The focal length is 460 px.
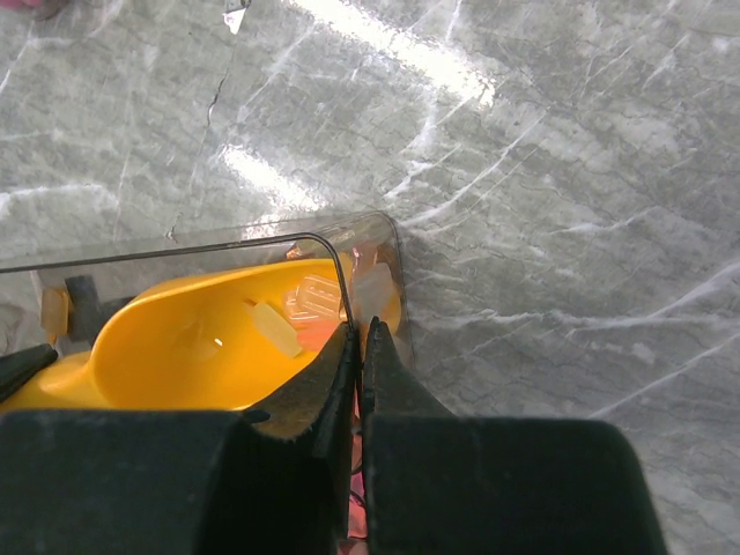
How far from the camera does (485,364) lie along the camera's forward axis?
183mm

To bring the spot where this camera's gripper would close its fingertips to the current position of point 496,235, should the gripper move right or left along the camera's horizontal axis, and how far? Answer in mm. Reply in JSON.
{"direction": "right", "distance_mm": 49}

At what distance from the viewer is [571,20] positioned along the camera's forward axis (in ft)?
0.472

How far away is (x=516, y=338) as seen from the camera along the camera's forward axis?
0.576 ft

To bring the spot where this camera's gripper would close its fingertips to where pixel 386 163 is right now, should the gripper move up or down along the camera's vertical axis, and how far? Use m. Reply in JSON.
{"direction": "up", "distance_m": 0.062}

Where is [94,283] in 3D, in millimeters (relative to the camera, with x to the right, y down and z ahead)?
(-157, 5, 250)

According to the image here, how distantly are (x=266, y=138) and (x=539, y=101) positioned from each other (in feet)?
0.356

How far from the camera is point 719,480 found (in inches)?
6.40

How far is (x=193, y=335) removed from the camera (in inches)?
7.98

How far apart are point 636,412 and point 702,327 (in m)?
0.039

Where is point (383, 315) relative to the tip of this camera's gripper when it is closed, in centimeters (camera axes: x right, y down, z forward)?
(0.7, -0.4, 1.5)

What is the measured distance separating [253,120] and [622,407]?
185 mm

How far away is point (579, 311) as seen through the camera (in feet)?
0.541

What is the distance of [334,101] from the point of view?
17.7cm

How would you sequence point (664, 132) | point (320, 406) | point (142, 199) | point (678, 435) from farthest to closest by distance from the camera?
point (142, 199) > point (678, 435) > point (664, 132) > point (320, 406)

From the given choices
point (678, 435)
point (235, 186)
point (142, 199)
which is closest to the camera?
point (678, 435)

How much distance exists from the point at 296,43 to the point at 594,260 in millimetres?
139

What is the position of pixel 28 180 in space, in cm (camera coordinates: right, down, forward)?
(-19.3, -5.2, 24.8)

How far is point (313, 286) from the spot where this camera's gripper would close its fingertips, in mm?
45

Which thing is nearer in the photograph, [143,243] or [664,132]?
[664,132]

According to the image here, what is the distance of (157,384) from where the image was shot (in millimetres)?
193

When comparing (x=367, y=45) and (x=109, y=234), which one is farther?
(x=109, y=234)

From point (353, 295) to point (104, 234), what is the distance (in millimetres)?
168

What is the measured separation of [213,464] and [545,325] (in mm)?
158

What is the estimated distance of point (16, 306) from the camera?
273 millimetres

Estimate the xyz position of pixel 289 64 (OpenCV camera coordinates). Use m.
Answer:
(-0.035, -0.084, 0.180)
